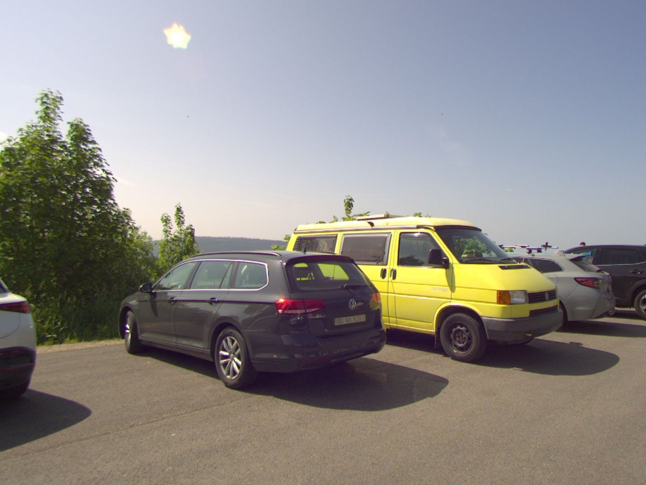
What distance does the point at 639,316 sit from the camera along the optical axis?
9.84m

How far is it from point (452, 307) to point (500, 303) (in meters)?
0.80

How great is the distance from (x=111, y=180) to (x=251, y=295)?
8.26m

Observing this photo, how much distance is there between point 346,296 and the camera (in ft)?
15.1

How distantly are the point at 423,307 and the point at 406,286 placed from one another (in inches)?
16.2

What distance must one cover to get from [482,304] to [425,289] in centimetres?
89

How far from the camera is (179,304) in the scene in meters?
5.67

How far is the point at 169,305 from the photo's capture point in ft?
19.4

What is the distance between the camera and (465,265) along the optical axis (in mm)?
5972

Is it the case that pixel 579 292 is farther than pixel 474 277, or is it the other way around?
pixel 579 292

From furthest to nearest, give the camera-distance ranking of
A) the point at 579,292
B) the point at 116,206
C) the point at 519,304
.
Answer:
1. the point at 116,206
2. the point at 579,292
3. the point at 519,304

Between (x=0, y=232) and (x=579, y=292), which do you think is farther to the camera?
(x=0, y=232)

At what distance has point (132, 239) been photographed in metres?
13.1

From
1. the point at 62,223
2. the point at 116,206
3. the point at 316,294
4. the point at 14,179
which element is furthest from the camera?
the point at 116,206

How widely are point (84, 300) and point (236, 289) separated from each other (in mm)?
7511

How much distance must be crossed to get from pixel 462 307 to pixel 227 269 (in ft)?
10.8

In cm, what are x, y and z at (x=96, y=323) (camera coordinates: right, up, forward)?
(-465, -160, 910)

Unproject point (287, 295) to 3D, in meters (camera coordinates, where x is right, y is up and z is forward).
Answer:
(-0.35, -0.50, 4.40)

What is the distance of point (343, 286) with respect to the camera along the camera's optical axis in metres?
4.77

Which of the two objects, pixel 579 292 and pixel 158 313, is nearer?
pixel 158 313

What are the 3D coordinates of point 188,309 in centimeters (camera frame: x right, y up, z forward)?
(-167, -80, 551)

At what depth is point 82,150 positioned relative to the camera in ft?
35.1

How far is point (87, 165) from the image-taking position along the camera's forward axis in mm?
11195
